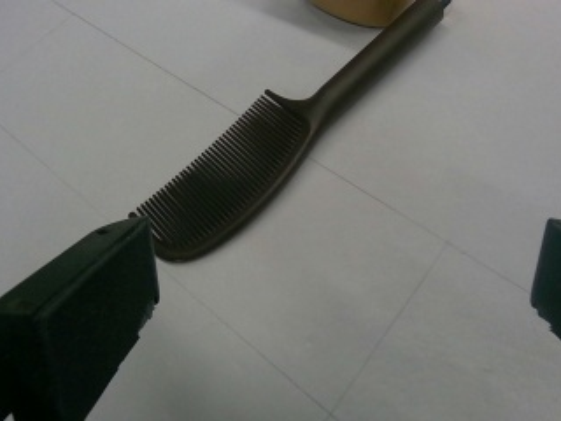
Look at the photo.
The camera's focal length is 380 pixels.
**Which one's further back, the spot at pixel (277, 253) or the spot at pixel (437, 65)?**
The spot at pixel (437, 65) is deeper.

**Give me the range from the camera to the comb at (227, 179).**
The comb at (227, 179) sits about 0.206 m away.

**Find the distance between the spot at pixel (347, 218) and the camera.**
Somewhere near 0.189 m.

